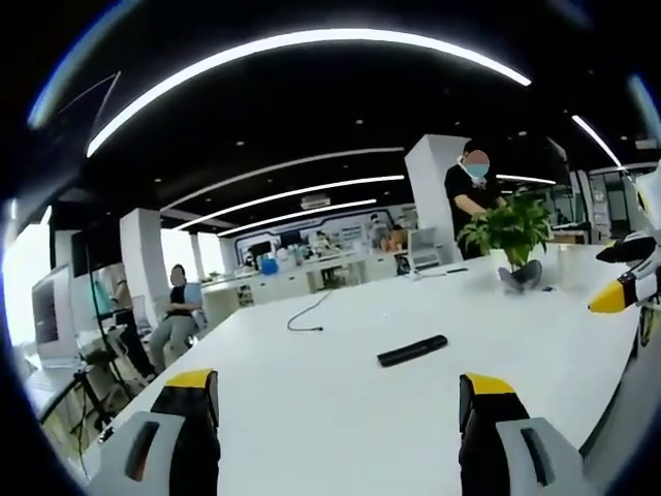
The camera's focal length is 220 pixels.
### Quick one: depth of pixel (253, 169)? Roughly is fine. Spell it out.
Three hundred twenty-eight centimetres

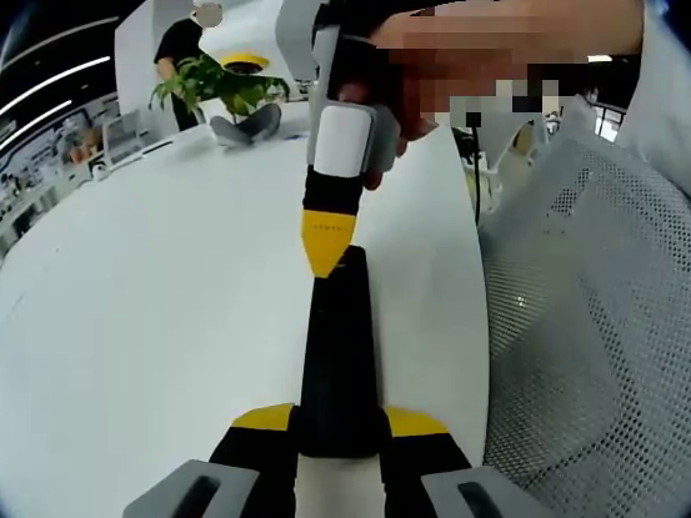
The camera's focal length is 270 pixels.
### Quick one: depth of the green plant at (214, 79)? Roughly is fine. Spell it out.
Forty-five centimetres

